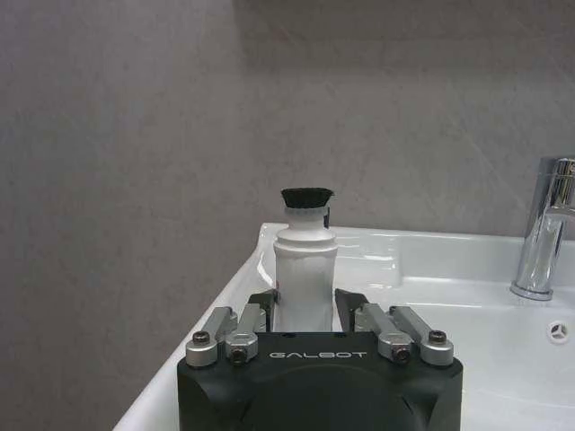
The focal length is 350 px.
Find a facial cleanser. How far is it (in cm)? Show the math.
Location: (305, 270)
Edges: (276, 259), (335, 259)
Apparent span = 335 - 276 = 59 px
Physical span: about 3.5 cm
Distance = focal length * physical span / apparent span = 350 * 3.5 / 59 = 20.8 cm
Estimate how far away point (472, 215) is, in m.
0.557
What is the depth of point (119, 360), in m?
0.669
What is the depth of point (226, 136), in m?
0.581
